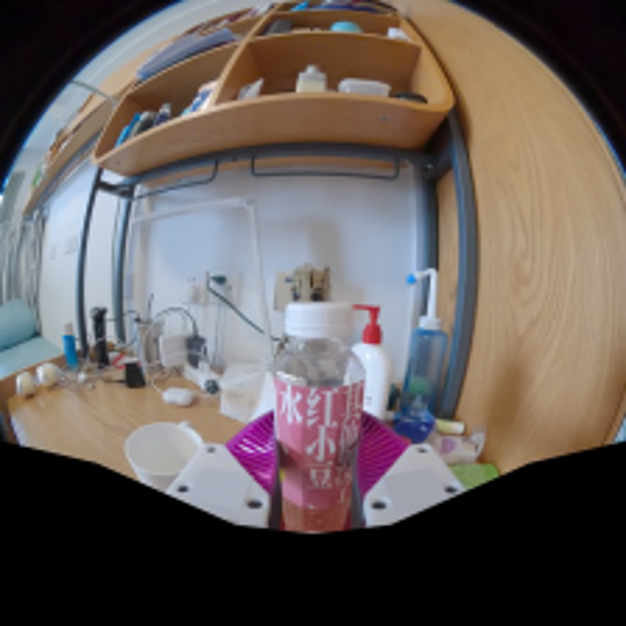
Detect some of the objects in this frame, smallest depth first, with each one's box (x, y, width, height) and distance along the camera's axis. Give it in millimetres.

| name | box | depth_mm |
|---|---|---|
| white mug | [126, 422, 78, 70] | 166 |
| green sponge | [450, 464, 50, 25] | 195 |
| white plastic container | [352, 305, 39, 114] | 312 |
| small blue bottle | [394, 268, 53, 176] | 331 |
| white computer mouse | [162, 388, 34, 17] | 369 |
| black power adapter | [184, 335, 23, 34] | 481 |

